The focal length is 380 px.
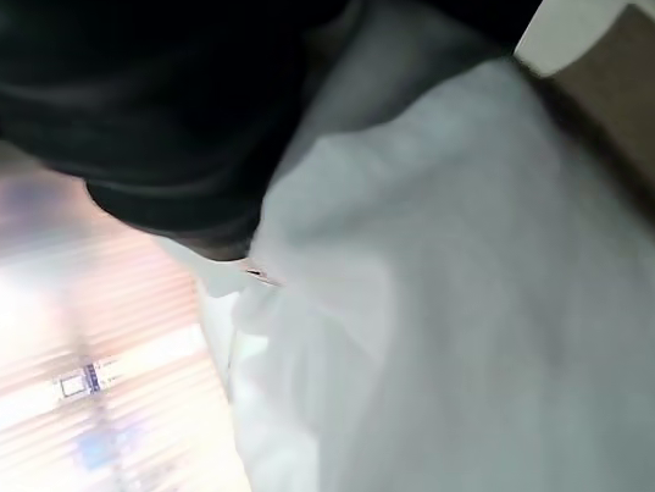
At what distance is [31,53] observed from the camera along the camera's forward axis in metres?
0.070

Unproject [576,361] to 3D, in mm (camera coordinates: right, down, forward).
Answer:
(54, 25, 82)

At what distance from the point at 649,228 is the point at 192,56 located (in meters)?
0.105

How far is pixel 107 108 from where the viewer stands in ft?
0.272

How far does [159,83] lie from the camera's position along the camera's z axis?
81mm

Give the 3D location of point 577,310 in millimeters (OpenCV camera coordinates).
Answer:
(56, 14, 85)

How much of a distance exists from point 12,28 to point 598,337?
4.95 inches

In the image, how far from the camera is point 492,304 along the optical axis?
3.37 inches

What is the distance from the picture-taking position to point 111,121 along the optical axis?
0.086 metres

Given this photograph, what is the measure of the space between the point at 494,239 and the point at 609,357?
1.35 inches

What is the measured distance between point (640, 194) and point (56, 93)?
0.127 meters

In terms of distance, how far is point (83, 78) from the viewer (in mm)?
76

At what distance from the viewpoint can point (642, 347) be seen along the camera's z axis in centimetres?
8.1

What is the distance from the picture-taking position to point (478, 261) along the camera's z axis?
0.087 m

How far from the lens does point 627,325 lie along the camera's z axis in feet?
0.272

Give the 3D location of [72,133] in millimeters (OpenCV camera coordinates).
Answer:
(-57, -25, 89)
